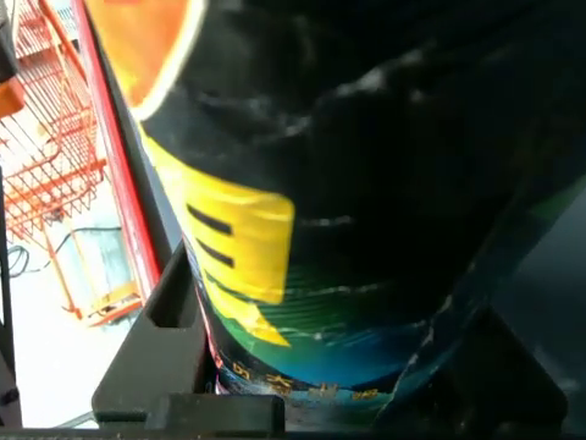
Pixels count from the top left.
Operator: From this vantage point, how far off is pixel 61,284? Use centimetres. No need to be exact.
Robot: Approximately 115 cm.
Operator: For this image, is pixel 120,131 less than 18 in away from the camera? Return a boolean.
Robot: true
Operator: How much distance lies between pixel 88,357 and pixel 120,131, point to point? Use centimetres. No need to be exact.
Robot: I'd say 107 cm.
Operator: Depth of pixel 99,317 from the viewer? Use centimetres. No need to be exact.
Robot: Approximately 111 cm.
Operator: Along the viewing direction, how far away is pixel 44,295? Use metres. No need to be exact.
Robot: I'd estimate 1.22 m.
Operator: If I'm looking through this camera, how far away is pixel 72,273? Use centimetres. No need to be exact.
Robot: Around 121 cm.
